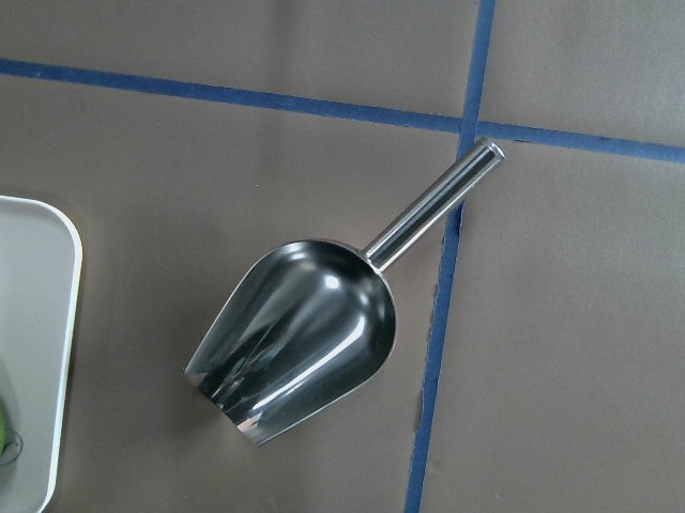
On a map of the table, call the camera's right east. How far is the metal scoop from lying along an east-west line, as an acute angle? About 46°.
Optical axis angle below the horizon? About 87°.
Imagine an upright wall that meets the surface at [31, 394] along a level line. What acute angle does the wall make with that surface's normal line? About 1°.
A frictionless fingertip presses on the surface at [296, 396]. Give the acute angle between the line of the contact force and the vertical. About 9°.
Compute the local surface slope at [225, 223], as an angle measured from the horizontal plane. About 0°.
